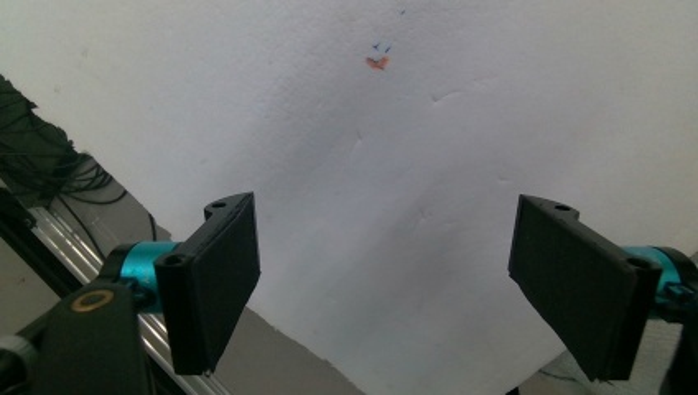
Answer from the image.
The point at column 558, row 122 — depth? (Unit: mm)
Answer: Approximately 123 millimetres.
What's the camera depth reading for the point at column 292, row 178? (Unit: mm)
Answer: Approximately 147 millimetres.
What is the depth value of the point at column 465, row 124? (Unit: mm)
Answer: Approximately 130 millimetres.
